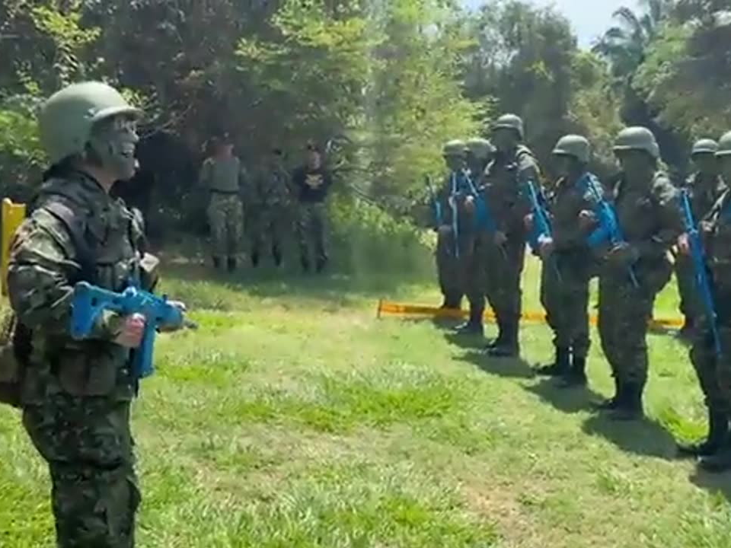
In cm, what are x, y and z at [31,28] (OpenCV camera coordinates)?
(-452, -332, 1641)

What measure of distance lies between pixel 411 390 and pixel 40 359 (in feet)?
16.2

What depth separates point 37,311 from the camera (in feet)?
11.8

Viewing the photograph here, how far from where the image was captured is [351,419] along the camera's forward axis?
7.77 meters

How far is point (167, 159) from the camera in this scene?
18963 mm

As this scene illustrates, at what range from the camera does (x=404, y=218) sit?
20.2 m

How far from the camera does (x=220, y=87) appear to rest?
17340 mm

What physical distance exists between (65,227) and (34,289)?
0.24 meters

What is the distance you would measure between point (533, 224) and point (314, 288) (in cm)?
558

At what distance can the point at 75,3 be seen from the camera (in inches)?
653

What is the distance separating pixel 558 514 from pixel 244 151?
12270 millimetres

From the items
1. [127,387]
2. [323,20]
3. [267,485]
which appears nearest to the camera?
[127,387]

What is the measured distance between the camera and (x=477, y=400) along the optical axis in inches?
337

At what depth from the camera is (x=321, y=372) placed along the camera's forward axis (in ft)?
30.0

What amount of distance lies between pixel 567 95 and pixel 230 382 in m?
33.7

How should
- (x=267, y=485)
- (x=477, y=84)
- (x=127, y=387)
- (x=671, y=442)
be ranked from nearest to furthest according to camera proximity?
(x=127, y=387), (x=267, y=485), (x=671, y=442), (x=477, y=84)

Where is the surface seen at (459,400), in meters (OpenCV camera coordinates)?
(0.66, 0.89, 8.49)

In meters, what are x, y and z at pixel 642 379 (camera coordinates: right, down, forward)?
(1.87, 0.71, 8.21)

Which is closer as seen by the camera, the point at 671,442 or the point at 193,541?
the point at 193,541

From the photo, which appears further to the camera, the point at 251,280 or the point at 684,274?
the point at 251,280

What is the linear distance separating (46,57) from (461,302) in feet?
22.9

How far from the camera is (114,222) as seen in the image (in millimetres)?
3887
